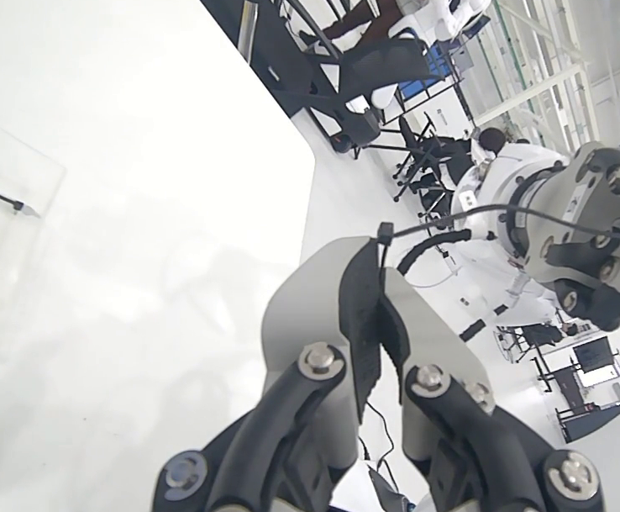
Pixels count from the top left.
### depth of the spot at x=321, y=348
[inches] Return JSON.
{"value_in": 3.6}

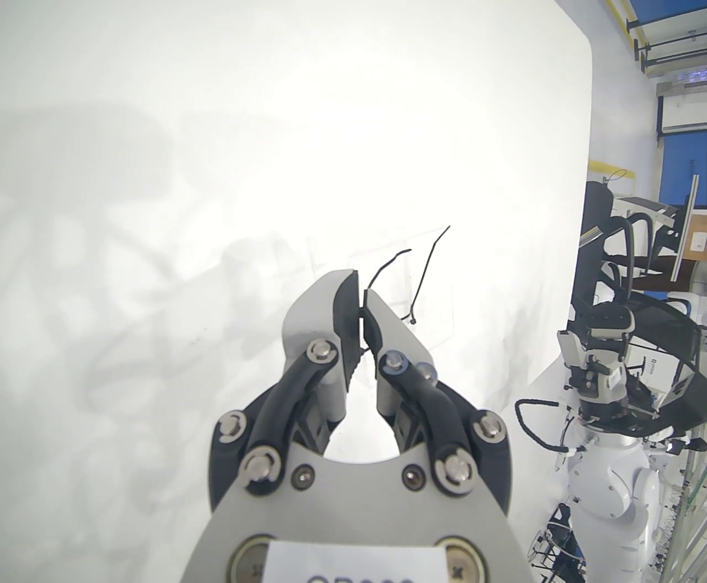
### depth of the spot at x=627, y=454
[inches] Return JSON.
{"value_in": 12.1}

